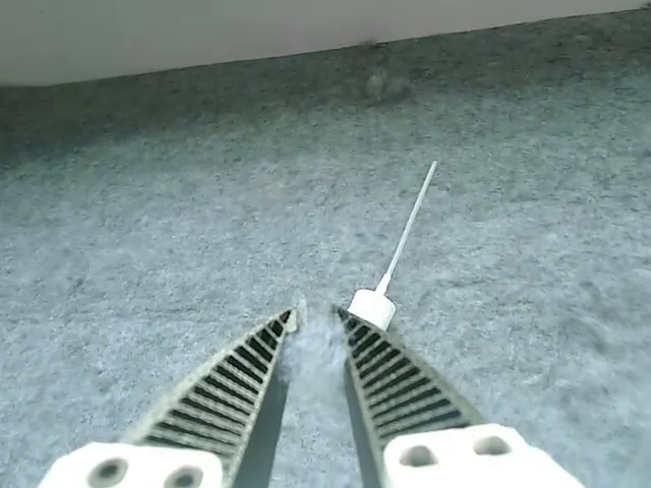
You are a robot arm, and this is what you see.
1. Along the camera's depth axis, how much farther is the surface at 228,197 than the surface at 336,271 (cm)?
6.2
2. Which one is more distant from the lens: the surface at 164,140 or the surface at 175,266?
surface at 164,140
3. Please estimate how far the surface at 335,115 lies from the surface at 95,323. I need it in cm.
23.6
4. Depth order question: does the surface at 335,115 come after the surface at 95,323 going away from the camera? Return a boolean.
True
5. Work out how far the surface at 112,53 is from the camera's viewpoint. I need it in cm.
47.9
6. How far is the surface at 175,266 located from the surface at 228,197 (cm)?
6.6
